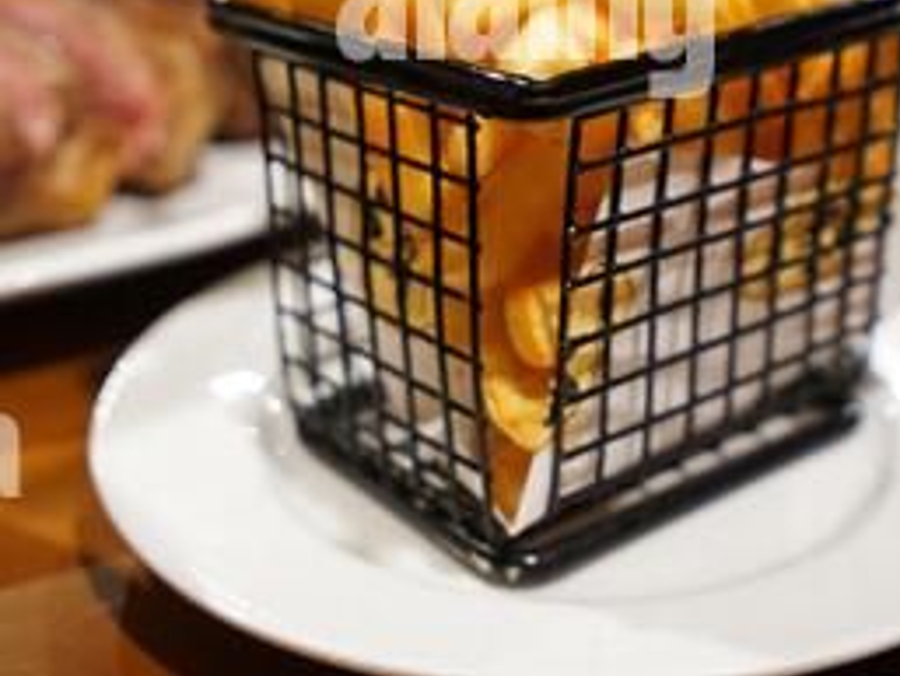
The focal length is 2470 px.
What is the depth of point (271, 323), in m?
0.50
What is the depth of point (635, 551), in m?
0.42
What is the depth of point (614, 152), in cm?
40.4
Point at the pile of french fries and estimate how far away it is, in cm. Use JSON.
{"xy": [576, 15], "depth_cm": 39.7}
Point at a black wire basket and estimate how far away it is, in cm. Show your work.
Pixel: (635, 250)
Opposite edges: (278, 327), (887, 201)
Size in the image = sqrt((887 - 278)^2 + (327 - 201)^2) = 622 px
Actual size: about 10.8 cm
Depth = focal length * actual size / size in the image = 2470 * 10.8 / 622 = 42.9 cm
